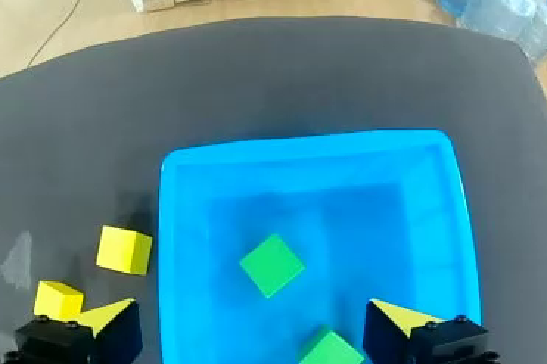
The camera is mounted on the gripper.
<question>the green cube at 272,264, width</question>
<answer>3 centimetres</answer>
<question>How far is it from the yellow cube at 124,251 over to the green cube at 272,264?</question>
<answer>10 centimetres</answer>
